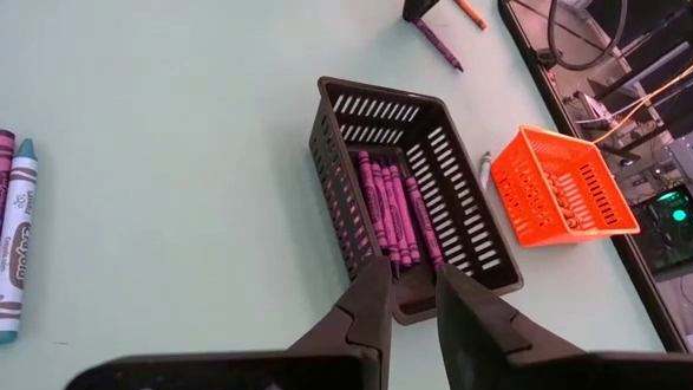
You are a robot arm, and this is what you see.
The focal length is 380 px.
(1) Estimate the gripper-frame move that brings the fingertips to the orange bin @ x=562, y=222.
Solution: You'd move 5.5 inches right, 2.5 inches down and 7.9 inches forward.
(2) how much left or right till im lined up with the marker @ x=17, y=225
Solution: Looks like 6.3 inches left.
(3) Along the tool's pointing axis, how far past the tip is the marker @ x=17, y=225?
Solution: Close to 1.8 inches.
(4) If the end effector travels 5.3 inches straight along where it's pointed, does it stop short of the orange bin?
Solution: Yes
